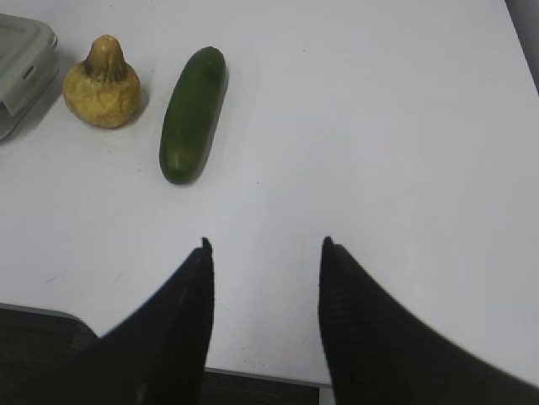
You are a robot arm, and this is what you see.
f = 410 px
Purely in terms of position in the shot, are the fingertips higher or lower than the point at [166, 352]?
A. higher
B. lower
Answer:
A
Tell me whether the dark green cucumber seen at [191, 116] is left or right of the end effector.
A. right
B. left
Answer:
B
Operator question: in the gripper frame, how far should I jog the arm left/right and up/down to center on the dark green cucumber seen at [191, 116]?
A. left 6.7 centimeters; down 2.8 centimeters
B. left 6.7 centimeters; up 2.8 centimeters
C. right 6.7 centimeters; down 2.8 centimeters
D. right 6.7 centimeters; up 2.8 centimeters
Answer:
A
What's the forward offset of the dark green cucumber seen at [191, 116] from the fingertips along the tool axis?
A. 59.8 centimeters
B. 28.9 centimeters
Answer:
B
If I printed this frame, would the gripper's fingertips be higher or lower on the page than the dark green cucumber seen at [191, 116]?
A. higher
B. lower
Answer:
B
